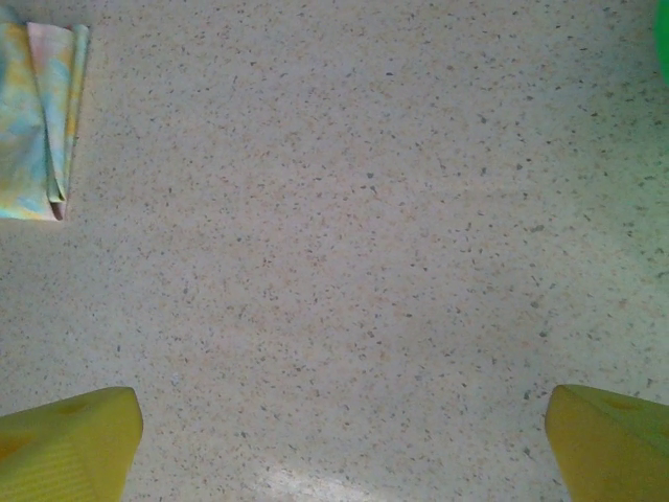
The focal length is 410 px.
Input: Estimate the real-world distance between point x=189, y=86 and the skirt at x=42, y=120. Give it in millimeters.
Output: 147 millimeters
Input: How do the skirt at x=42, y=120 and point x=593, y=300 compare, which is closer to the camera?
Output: point x=593, y=300
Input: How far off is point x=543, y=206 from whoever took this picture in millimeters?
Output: 237 millimeters
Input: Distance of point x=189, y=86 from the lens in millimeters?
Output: 334 millimeters
